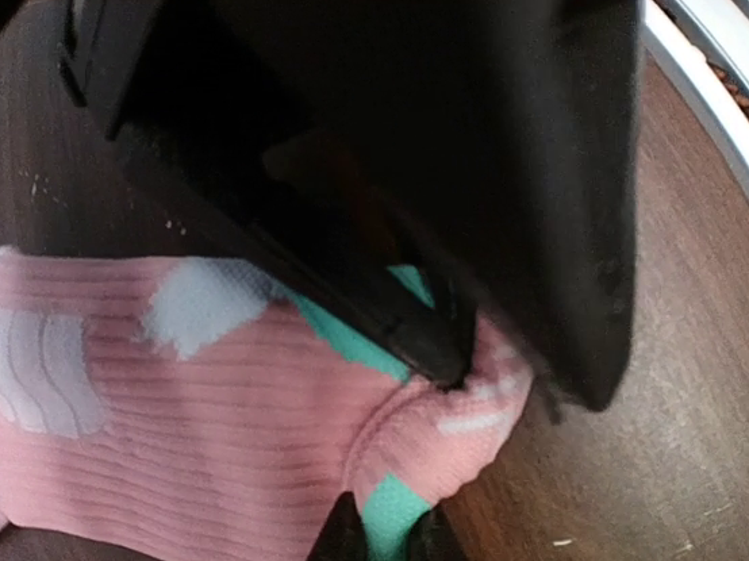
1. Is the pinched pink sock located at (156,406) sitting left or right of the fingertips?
left
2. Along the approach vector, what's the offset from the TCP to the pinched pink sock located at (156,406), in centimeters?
2.2 centimeters
